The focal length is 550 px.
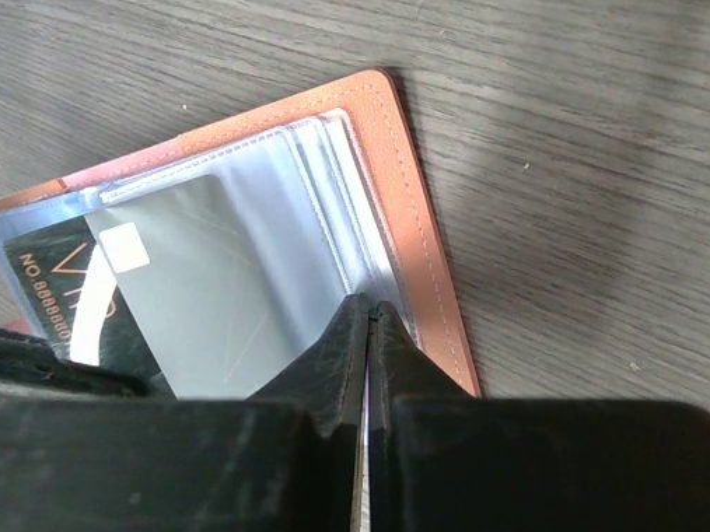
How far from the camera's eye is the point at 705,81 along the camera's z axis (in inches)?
3.91

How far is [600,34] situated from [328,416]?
9.1 cm

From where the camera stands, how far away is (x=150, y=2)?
16.2cm

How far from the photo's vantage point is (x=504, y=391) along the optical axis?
144 millimetres

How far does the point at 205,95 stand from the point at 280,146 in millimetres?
36

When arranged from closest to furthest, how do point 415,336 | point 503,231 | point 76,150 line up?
point 503,231, point 415,336, point 76,150

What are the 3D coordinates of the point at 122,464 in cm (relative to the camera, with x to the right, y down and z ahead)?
(-1.4, 1.2, 3.3)

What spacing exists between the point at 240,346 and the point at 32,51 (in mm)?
133

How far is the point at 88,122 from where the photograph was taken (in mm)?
193

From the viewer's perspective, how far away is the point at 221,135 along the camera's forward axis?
0.524ft

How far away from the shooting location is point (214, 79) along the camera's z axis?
159 mm

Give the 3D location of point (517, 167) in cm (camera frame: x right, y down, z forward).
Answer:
(3.7, -2.3, 12.3)

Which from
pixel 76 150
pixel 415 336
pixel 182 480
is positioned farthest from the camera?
pixel 76 150

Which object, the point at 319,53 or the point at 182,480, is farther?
the point at 319,53

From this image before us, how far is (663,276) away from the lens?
0.12 m

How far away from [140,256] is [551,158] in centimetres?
11.7

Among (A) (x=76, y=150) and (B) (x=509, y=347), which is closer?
(B) (x=509, y=347)

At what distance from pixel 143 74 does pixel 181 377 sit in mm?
96

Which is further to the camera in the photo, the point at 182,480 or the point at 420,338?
the point at 420,338

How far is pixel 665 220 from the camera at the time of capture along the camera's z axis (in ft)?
0.36

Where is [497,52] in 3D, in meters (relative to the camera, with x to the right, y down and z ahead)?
(0.031, -0.047, 0.117)

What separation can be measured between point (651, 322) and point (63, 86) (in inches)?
7.86

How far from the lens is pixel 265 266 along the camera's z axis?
6.15 inches
